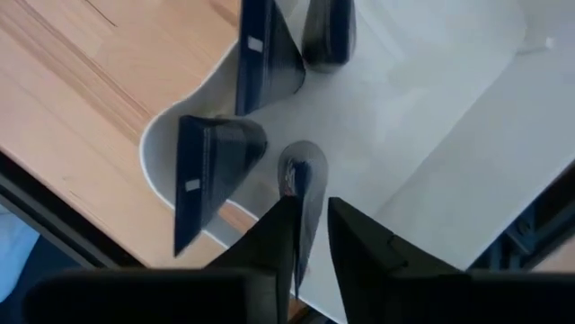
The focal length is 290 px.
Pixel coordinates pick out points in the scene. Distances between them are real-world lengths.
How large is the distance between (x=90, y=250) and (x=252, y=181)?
0.131 m

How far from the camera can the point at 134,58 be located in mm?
184

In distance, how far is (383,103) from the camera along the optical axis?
0.604ft

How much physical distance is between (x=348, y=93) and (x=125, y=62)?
5.64 inches

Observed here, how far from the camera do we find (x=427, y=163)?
185 mm

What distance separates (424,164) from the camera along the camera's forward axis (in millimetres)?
187

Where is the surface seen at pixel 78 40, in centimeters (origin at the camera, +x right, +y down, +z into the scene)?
(-13.2, -7.6, 18.3)

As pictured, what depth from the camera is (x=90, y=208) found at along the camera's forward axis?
0.207 metres

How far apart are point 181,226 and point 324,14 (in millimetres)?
80

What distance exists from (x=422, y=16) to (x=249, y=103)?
0.142 m

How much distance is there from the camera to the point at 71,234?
0.208 metres

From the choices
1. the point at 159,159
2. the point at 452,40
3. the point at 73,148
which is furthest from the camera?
the point at 73,148

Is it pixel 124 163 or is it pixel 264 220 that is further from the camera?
pixel 124 163

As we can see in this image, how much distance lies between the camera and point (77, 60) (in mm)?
186

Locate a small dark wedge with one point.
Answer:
(299, 184)

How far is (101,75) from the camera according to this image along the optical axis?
187 millimetres

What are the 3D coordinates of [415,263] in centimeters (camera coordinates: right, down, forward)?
(2.7, 2.2, 6.1)

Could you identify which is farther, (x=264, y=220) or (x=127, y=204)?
(x=127, y=204)
